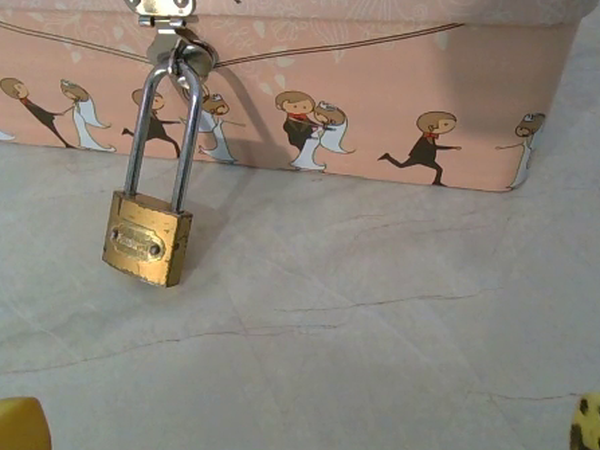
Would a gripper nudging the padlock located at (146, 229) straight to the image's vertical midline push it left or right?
right
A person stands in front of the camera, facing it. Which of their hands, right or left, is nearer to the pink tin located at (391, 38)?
left
